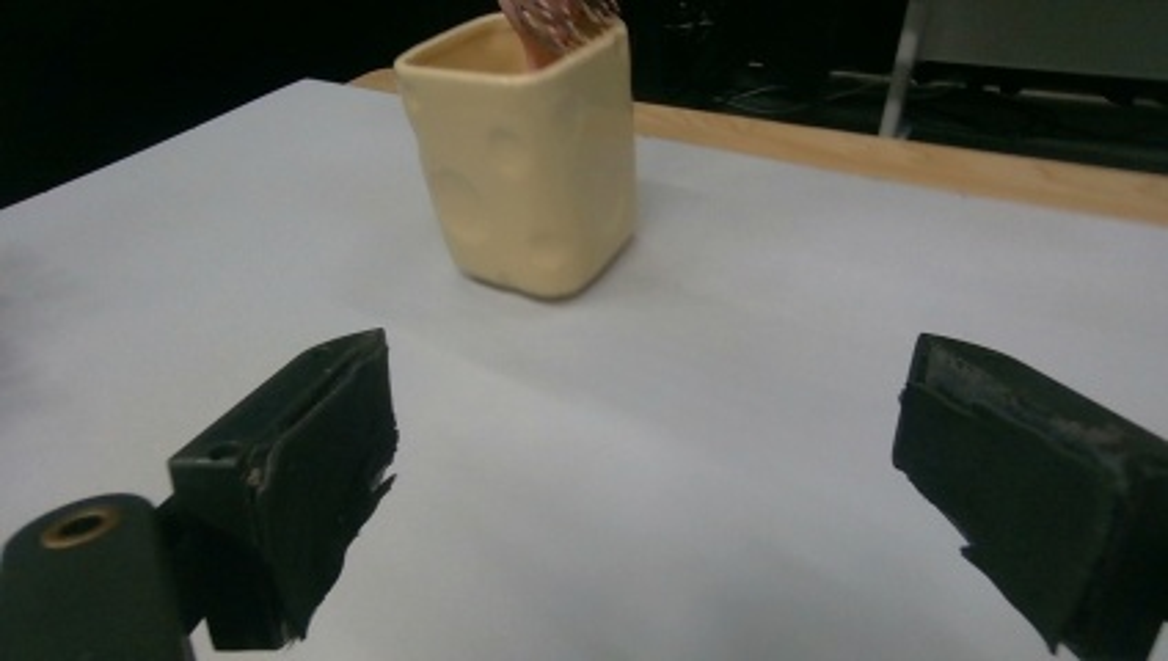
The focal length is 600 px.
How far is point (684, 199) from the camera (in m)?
0.35
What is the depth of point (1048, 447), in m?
0.07
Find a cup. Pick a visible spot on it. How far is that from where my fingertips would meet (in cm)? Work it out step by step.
Where the fingertips would meet: at (630, 364), depth: about 11.2 cm
Cup: at (530, 158), depth: about 24.0 cm
Ahead = object depth - fingertip depth = 24.0 - 11.2 = 12.8 cm
Right of the fingertips: about -3.0 cm
Down from the fingertips: about -7.5 cm
Distance = sqrt(ahead^2 + right^2 + down^2) = sqrt(12.8^2 + (-3.0)^2 + (-7.5)^2) = 15.1 cm
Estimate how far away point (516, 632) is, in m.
0.18
